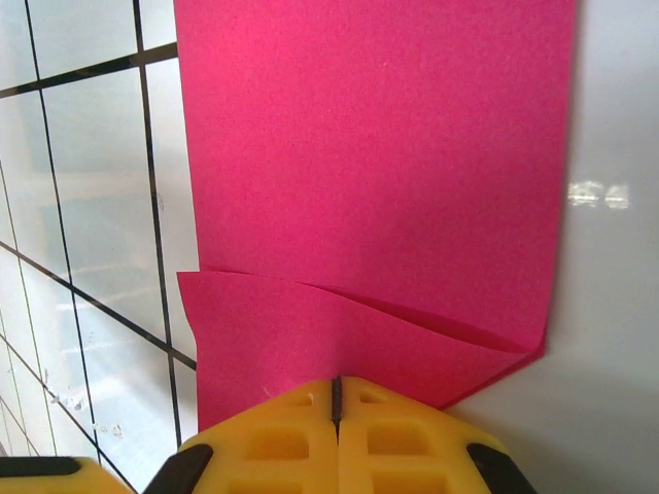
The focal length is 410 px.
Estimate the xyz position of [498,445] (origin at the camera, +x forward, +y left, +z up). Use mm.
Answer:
(62, -26, -30)

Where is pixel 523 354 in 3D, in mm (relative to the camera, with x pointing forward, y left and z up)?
(66, -32, -17)

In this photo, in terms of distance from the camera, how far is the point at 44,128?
0.194 meters

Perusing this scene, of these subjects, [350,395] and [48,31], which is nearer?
[350,395]

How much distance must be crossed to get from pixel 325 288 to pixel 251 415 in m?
0.032

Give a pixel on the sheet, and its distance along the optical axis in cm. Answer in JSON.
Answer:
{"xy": [381, 154], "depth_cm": 7.6}

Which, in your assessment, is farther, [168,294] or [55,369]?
[55,369]

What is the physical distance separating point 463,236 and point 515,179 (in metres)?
0.012

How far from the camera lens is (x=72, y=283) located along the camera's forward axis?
21.1cm

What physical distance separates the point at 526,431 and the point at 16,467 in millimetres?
116

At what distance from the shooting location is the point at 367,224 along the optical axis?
8.1 centimetres

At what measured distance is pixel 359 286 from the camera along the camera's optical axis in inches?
3.38

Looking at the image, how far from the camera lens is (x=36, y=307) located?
27.0 cm

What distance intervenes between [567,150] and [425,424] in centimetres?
4.9

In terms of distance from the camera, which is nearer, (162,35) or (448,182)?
(448,182)

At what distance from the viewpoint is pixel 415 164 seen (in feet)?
0.236

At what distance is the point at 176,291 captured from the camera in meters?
0.139

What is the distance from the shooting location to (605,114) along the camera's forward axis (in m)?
0.053
